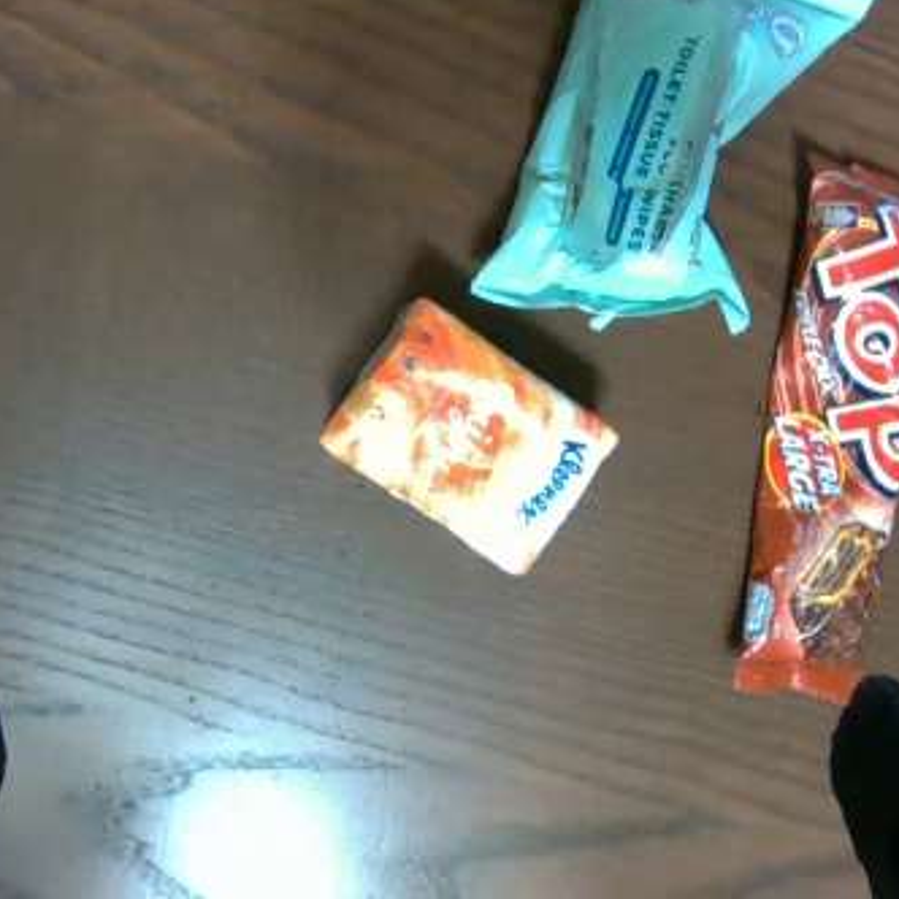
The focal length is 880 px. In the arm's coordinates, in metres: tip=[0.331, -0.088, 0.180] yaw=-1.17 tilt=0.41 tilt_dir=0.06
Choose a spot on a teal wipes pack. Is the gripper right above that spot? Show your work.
Teal wipes pack: at (710, 20)
Spot straight below the gripper: (325, 478)
Error right in the picture ≈ 0.104 m
Error up in the picture ≈ 0.134 m
Picture right, in the arm's axes = (cos(yaw), sin(yaw)) = (cos(-1.17), sin(-1.17)) = (0.390, -0.921)
Picture up, in the arm's axes = (-sin(yaw), cos(yaw)) = (0.921, 0.390)
Move = error right * picture right + error up * picture up = 0.104 * (0.390, -0.921) + 0.134 * (0.921, 0.390) = (0.164, -0.044) m
Target = tip + move = (0.331, -0.088) + (0.164, -0.044) = (0.495, -0.132) m
Length of the move = sqrt(0.164^2 + (-0.044)^2) = 0.170 m
Lined up (within 0.02 m)? 0.170 >= 0.02, so no
